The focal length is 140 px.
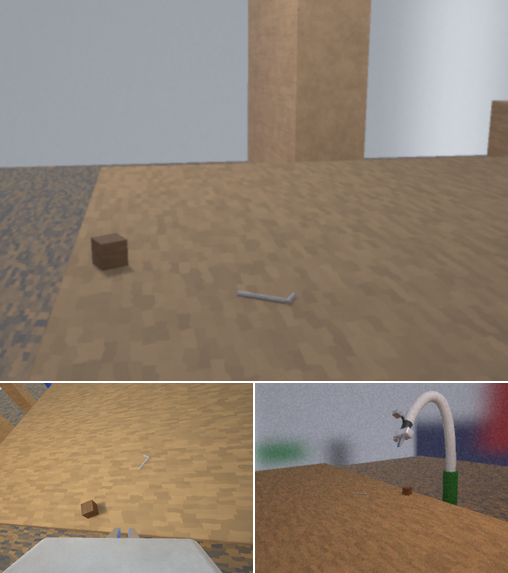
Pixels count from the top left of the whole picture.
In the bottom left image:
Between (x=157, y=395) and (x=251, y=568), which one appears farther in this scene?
(x=251, y=568)

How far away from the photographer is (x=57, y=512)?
431 mm

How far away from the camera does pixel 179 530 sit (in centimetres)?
31.3

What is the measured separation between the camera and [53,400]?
0.921 metres

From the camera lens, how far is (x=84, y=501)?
0.427 m

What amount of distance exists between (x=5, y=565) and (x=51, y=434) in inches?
43.29

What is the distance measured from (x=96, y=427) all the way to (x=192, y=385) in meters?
0.464

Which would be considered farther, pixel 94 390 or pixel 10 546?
pixel 10 546

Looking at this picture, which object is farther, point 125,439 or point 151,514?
point 125,439

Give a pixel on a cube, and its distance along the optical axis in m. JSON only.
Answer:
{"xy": [89, 509], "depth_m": 0.368}

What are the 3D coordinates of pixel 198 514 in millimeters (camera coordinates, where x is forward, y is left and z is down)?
(320, -167, 85)

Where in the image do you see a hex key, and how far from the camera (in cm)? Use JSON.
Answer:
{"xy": [144, 462], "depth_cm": 43.8}

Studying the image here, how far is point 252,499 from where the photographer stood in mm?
304

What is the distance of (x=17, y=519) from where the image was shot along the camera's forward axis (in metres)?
0.459

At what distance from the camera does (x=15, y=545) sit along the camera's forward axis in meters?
1.166

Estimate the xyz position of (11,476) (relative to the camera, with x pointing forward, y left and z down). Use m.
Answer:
(0.593, 0.475, -0.009)

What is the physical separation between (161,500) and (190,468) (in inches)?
4.96

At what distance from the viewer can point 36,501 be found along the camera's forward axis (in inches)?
18.80

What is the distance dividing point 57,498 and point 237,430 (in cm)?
59.9
